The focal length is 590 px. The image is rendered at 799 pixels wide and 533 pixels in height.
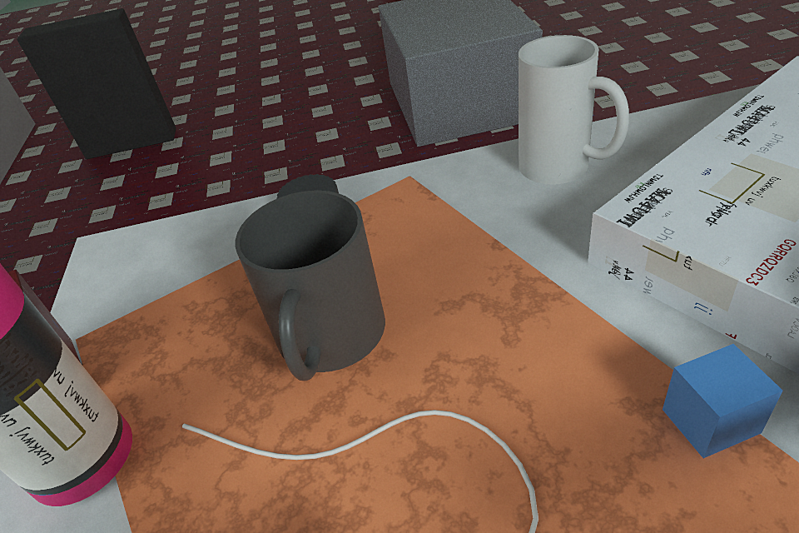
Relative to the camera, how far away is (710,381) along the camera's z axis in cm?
33.0

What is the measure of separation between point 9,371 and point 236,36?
126.39 inches

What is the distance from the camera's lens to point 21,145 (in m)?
2.519

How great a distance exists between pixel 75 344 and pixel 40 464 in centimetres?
16.2

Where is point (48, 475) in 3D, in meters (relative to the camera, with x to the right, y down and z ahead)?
(-0.211, 0.126, 0.354)

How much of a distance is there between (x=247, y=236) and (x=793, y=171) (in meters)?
0.405

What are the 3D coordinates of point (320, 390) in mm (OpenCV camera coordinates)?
(-55, 87, 416)

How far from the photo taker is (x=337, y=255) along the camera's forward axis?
0.366 metres

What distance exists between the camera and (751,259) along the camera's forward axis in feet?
1.258

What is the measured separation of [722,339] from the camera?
0.403 metres

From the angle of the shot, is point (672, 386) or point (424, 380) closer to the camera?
point (672, 386)

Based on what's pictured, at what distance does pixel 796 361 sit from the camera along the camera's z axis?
37.1 centimetres

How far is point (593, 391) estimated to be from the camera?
384 millimetres

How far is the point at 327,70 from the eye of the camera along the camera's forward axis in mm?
2678

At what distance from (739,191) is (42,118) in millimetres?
3039

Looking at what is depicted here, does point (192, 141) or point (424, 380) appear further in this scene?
point (192, 141)
